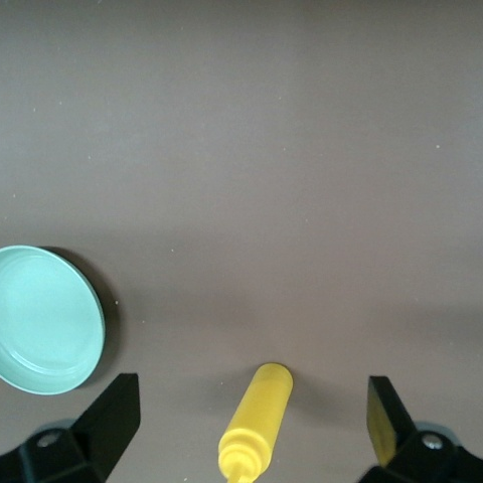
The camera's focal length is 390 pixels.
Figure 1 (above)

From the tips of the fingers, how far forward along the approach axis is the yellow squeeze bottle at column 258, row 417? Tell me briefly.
184 mm from the fingertips.
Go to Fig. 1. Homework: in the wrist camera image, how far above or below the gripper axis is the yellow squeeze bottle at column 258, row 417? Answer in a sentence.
Go 125 mm down.
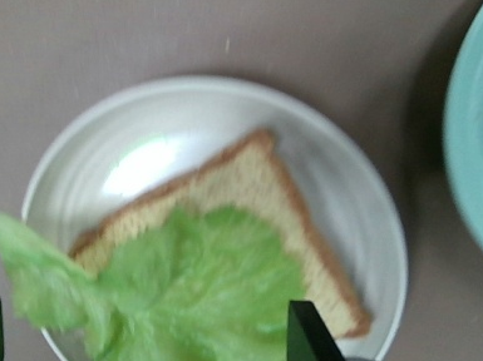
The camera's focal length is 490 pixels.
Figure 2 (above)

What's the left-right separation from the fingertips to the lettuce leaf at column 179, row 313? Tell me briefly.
Just about 10 mm right.
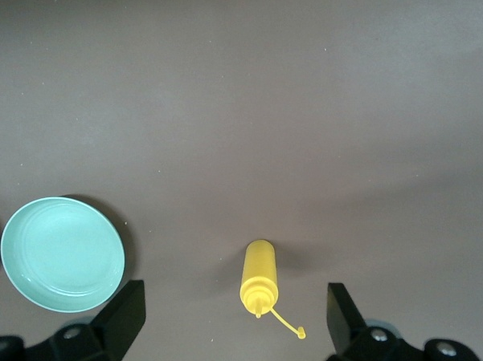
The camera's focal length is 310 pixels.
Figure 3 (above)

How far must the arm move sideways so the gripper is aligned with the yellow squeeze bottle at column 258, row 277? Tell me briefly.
Approximately 13 mm right.
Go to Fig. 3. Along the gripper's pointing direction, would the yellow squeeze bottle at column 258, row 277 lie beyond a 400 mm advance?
Nope.
